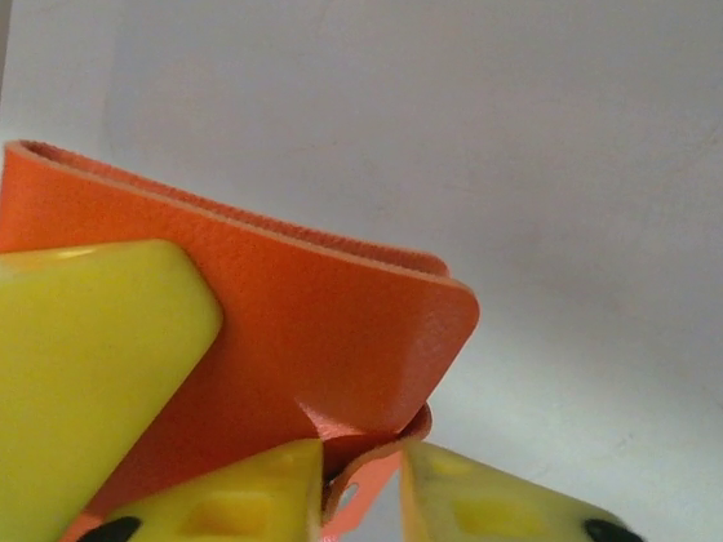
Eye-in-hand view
line length the point at (221, 509) to the card holder @ (293, 334) = 2.7 centimetres
farther from camera (the card holder @ (293, 334) vs the point at (214, 146)) = the point at (214, 146)
closer to camera (the point at (504, 241) vs the point at (359, 53)) = the point at (504, 241)
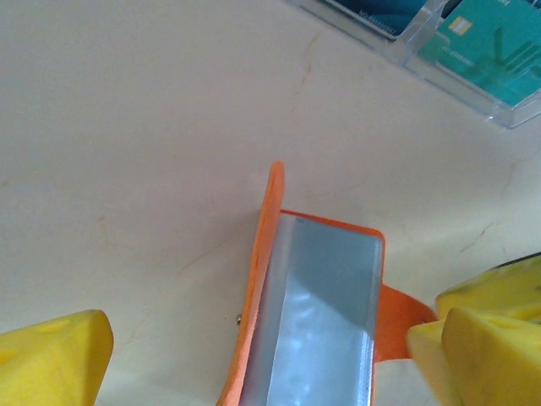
line length the point at (505, 16) to the point at (443, 270) = 15.4 centimetres
farther from camera (the point at (250, 134) vs the point at (465, 313)) = the point at (250, 134)
closer to camera (the point at (505, 16) vs the point at (55, 392)) = the point at (55, 392)
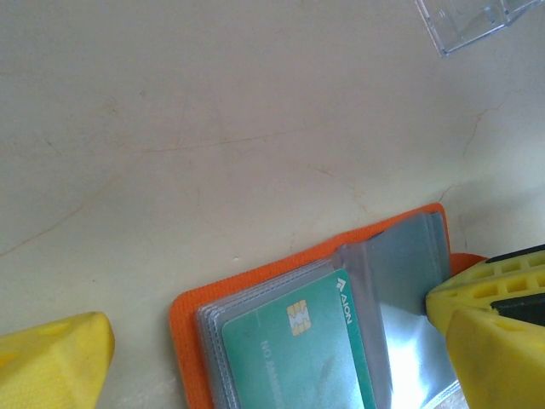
line length the card holder @ (256, 285) to the worktop @ (213, 128) = 5.9 centimetres
farther from camera (the point at (468, 267) vs the worktop @ (213, 128)) = the point at (468, 267)
closer to camera (the point at (525, 165) vs the card holder @ (256, 285)) = the card holder @ (256, 285)
